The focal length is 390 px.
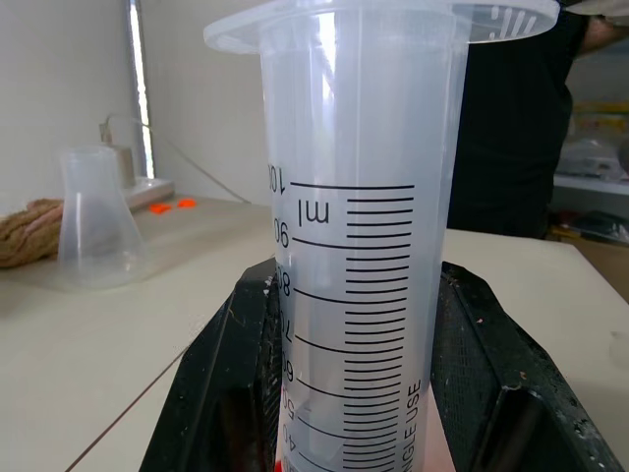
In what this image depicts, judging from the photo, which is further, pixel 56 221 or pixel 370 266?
pixel 56 221

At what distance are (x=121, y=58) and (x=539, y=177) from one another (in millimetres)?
1012

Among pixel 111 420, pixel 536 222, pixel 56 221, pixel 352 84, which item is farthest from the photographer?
pixel 536 222

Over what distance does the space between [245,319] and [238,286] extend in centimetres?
1.0

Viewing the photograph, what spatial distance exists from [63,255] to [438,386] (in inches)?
16.16

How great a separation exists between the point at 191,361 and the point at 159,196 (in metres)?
0.681

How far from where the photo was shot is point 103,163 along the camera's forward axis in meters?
0.383

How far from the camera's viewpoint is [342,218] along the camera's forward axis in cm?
6.8

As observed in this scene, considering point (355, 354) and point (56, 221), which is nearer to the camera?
point (355, 354)

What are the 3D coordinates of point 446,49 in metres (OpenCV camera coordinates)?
(0.023, -0.032, 0.065)

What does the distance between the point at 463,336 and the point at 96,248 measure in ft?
1.311

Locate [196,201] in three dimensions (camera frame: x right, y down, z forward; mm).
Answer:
(-214, -70, 713)

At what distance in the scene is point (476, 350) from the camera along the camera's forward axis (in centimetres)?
6.3

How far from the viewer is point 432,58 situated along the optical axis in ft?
0.212

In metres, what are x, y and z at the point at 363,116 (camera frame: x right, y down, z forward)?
(0.008, -0.020, 0.064)

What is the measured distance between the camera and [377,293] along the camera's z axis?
0.234 feet

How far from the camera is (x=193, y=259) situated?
0.466m

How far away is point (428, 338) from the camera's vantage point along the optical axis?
8.1cm

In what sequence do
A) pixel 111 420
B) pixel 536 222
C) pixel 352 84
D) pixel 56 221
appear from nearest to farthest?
pixel 352 84 < pixel 111 420 < pixel 56 221 < pixel 536 222

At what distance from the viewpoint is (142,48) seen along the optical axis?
0.956 meters

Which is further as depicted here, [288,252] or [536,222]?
[536,222]

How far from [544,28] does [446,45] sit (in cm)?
2.3

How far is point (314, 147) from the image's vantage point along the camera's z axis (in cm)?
6.7
